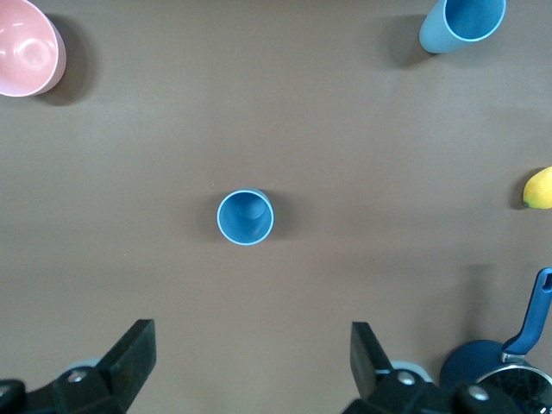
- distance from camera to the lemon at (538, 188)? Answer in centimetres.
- Roughly 52.6 cm
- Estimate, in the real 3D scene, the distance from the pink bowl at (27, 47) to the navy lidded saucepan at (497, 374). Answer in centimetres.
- Roughly 90.0 cm
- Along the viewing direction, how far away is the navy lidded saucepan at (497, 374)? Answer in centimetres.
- Roughly 53.4 cm
